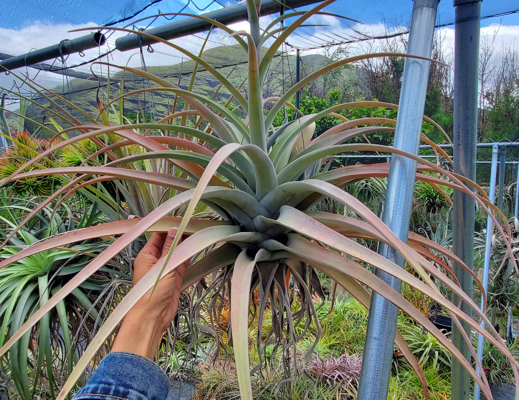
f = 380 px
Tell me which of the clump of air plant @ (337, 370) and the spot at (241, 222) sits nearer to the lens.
spot at (241, 222)
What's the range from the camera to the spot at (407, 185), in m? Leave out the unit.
0.517
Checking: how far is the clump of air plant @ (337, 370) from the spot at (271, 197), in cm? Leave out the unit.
160.7
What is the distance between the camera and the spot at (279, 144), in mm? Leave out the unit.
717
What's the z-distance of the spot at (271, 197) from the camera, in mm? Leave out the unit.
618
